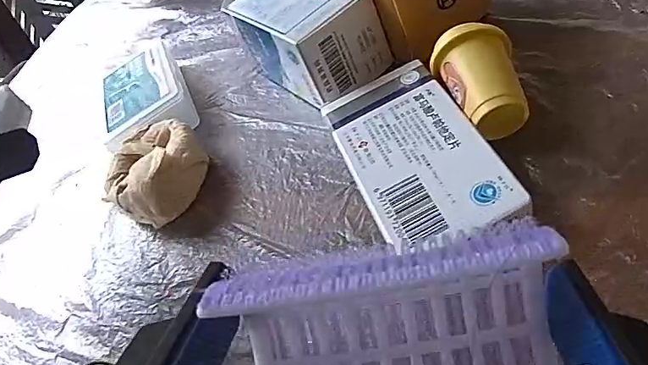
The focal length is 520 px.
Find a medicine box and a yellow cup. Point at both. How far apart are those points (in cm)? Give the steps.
Medicine box: at (427, 175), depth ~ 18.8 cm
Yellow cup: at (469, 58), depth ~ 20.7 cm
Gap in the image plane ~ 5.0 cm
Depth gap = 20.7 - 18.8 = 1.9 cm
Total distance = sqrt(gap in the image plane**2 + depth gap**2) = sqrt(5.0**2 + 1.9**2) = 5.3 cm
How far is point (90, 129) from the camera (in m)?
0.31
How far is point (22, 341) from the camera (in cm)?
20.3
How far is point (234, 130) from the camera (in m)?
0.26
